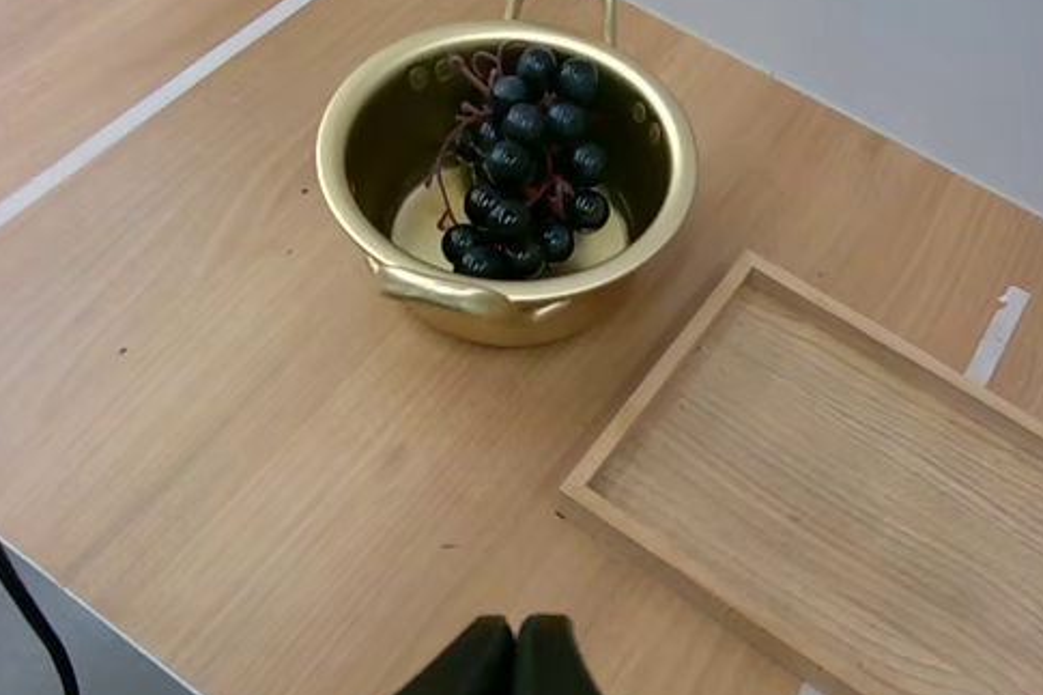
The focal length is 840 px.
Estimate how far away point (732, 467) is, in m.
0.375
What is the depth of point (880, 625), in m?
0.348
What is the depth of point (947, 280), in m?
0.448
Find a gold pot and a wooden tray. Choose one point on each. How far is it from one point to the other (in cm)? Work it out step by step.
Gold pot: pixel (386, 123), depth ≈ 39.8 cm
Wooden tray: pixel (983, 588), depth ≈ 36.0 cm
Difference in the image plane ≈ 34.5 cm
Depth difference = 39.8 − 36.0 = 3.8 cm
Straight-line distance = √(difference in the image plane² + depth difference²) = √(34.5² + 3.8²) = 34.7 cm
